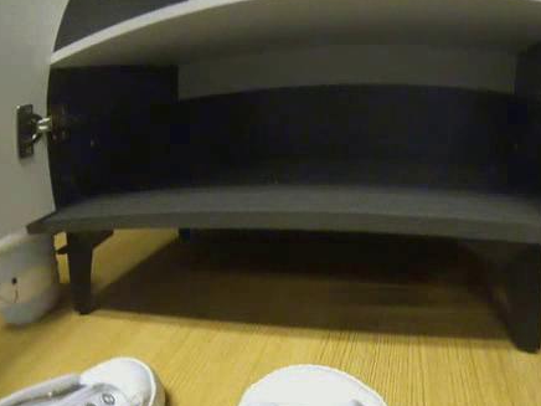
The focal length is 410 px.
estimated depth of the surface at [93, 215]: 14 inches
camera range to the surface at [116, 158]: 20 inches
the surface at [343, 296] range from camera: 15 inches
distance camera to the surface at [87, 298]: 16 inches
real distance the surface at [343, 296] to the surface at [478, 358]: 6 inches
